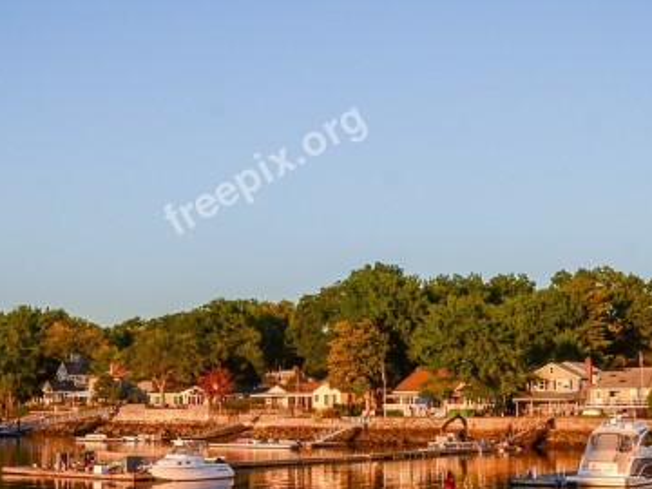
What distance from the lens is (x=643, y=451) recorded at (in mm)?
73846

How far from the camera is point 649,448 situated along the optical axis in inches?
2952

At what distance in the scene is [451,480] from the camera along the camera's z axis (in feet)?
242

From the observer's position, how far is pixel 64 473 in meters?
77.9

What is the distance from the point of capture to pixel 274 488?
72491mm
